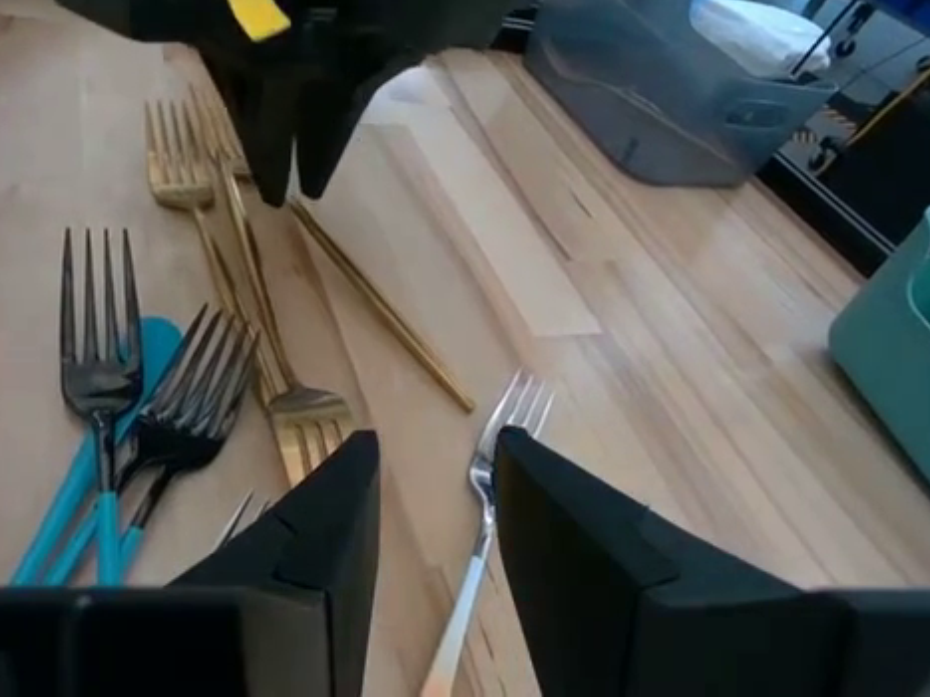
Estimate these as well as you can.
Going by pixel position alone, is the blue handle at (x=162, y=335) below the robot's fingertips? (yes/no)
no
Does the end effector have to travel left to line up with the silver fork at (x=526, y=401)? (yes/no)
no
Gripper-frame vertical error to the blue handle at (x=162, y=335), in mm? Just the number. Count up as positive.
-25
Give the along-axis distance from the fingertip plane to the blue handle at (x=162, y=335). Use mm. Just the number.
125
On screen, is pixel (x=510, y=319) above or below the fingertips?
above
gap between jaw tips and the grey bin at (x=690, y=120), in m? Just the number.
0.382
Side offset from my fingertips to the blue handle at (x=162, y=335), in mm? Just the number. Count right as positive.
-91
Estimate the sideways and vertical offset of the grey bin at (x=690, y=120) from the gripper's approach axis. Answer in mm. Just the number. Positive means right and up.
[182, 44]
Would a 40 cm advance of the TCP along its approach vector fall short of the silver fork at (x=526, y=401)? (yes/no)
no
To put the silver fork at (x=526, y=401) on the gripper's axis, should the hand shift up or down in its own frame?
down
